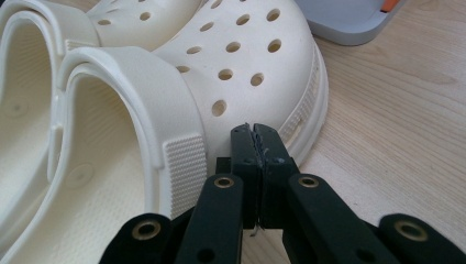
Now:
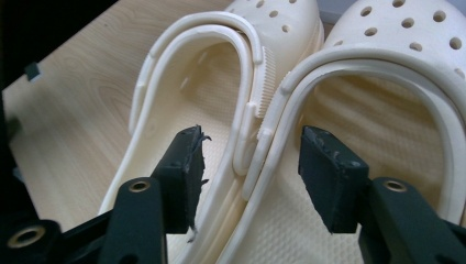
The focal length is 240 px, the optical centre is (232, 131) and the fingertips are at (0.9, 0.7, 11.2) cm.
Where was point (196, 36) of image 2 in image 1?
[21, 22]
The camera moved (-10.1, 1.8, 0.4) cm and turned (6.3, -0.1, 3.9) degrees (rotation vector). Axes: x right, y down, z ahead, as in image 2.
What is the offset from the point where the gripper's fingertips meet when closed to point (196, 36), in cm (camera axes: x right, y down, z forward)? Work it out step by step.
Same point in image 1: (21, 22)
Lens distortion: small
Corrected for the turn = (21, 22) rotated by (-6.3, 0.1, -3.9) degrees = (24, 66)
Shift in x = 24 - 196 = -172 px
Pixels from centre = 24 - 232 = -208 px
Depth = (focal length * move right - pixels from centre * move ahead) / shift = (240 * (-10.1) - (-208) * 0.4) / (-172) = (-2424 - (-83.2)) / (-172) = -2340.8 / (-172) = 13.6 cm
Right of the camera = (x - centre x) * depth / focal length = (196 - 232) * 13.6 / 240 = -2.0 cm
Down from the camera = (y - centre y) * depth / focal length = (36 - 131) * 13.6 / 240 = -5.4 cm
Offset = (right, down, depth) - fingertips = (-2.0, -5.4, 13.6) - (0.9, 0.7, 11.2) = (-2.9, -6.1, 2.4) cm
Between the fingers? no
